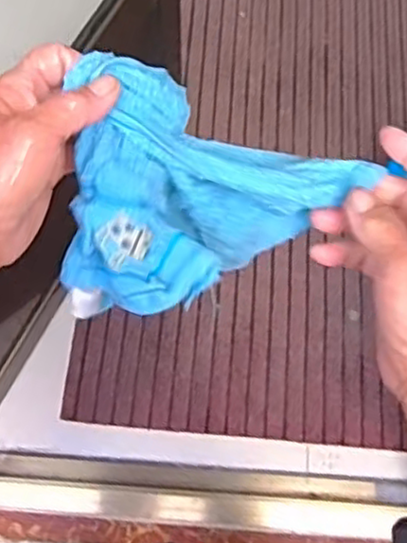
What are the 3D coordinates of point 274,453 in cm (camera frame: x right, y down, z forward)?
(11.8, 30.4, 122.1)

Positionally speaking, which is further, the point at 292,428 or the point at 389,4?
the point at 389,4

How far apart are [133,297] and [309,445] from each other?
0.90m

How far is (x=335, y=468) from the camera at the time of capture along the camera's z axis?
1209 millimetres

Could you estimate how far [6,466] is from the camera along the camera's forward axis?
1191 mm

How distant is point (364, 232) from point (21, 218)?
0.601 feet

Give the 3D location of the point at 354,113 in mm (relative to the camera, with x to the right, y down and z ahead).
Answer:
(319, -336, 1443)

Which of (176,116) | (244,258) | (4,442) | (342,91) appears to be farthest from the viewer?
(342,91)

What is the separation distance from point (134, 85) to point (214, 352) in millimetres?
922

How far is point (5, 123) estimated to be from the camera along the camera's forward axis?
0.33m

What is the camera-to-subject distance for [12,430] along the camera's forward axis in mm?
1208

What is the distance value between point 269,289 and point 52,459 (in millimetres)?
477

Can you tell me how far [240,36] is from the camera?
1486 millimetres

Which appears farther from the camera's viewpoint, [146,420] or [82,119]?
[146,420]

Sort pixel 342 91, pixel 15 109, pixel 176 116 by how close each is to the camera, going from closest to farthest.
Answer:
pixel 15 109 → pixel 176 116 → pixel 342 91

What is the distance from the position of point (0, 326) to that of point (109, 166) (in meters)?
0.95

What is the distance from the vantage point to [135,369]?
124.4 centimetres

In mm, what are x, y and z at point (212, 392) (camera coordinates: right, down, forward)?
(15, 206, 1238)

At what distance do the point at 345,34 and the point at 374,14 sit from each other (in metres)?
0.09

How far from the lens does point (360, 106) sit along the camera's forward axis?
1447 millimetres

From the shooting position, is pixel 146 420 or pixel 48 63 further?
pixel 146 420

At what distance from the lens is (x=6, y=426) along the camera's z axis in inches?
47.57

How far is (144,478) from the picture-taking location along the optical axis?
120.4 cm
